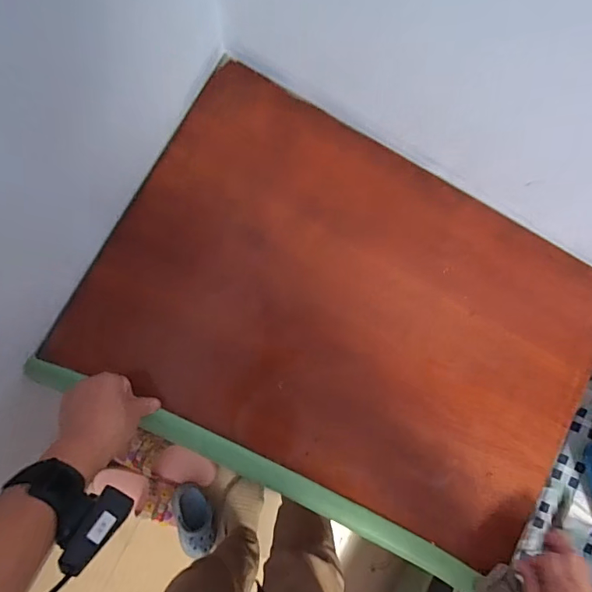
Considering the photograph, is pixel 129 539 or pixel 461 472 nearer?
pixel 461 472

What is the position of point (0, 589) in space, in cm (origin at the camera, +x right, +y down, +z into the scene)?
(-19.8, 19.7, 29.7)

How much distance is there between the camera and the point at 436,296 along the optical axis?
56.8 centimetres

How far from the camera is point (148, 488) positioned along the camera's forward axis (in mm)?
1022

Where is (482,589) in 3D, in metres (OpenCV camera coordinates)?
(0.229, 0.358, 0.497)

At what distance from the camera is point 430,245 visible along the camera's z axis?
57.3 centimetres

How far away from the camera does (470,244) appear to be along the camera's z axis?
57.5 centimetres

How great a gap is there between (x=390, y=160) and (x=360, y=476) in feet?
1.35

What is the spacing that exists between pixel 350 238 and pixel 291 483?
1.027ft

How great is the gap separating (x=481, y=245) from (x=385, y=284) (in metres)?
0.14

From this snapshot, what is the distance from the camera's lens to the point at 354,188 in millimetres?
577

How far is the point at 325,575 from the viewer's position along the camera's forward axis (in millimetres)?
664

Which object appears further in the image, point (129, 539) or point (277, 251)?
point (129, 539)

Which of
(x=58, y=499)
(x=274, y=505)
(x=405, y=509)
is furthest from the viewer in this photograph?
(x=274, y=505)

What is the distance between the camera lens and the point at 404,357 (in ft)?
1.83

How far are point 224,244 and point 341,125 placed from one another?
221mm

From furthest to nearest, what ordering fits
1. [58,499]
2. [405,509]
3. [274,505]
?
[274,505], [405,509], [58,499]

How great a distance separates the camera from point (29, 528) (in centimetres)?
33.3

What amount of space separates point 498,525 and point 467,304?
28.6cm

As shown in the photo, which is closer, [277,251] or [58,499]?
[58,499]

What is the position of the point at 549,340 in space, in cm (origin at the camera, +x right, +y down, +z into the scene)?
(34.2, 5.9, 56.4)

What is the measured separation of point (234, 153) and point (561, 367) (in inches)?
20.21

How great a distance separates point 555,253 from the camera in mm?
574
